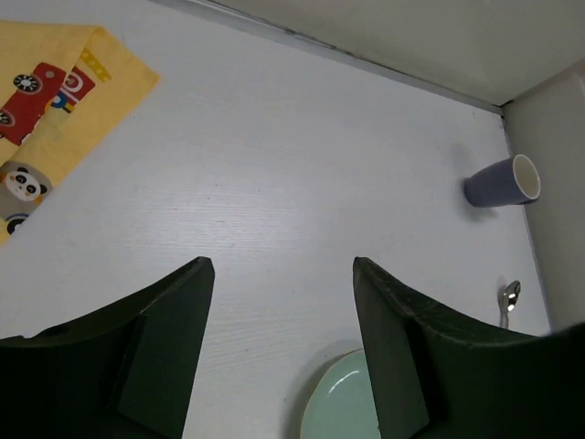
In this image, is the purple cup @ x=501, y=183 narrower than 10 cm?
Yes
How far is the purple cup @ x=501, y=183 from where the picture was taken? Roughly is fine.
61 cm
